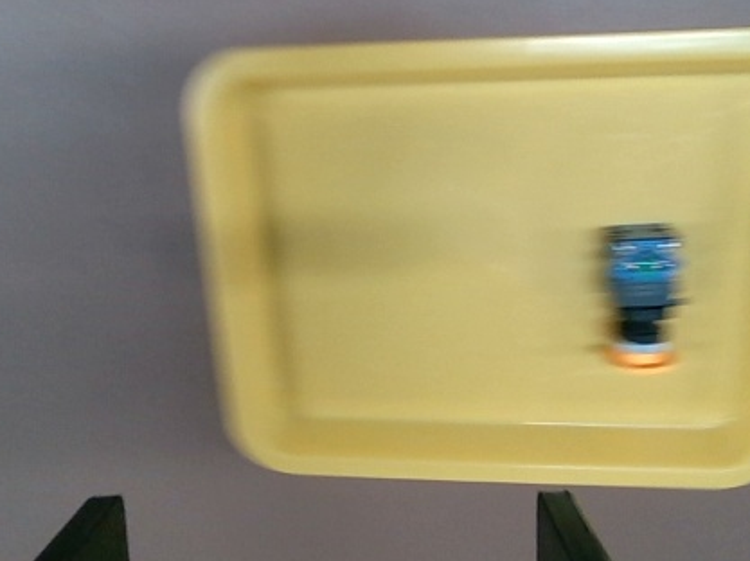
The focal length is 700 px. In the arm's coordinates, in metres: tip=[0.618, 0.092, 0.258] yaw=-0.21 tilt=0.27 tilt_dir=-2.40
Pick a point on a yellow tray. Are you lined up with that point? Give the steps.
Yellow tray: pixel (407, 202)
Where the gripper would land: (424, 209)
Offset right in the image ≈ -0.010 m
Offset up in the image ≈ 0.005 m
Image right, in the arm's axes = (cos(yaw), sin(yaw)) = (cos(-0.21), sin(-0.21)) = (0.978, -0.208)
Image up, in the arm's axes = (-sin(yaw), cos(yaw)) = (0.208, 0.978)
Move = offset right · image right + offset up · image up = -0.010 · (0.978, -0.208) + 0.005 · (0.208, 0.978) = (-0.009, 0.007) m
Goal = tip + move = (0.618, 0.092) + (-0.009, 0.007) = (0.609, 0.099) m
Length of the move = √((-0.009)² + 0.007²) = 0.011 m
Lined up (within 0.02 m)? 0.011 < 0.02, so yes
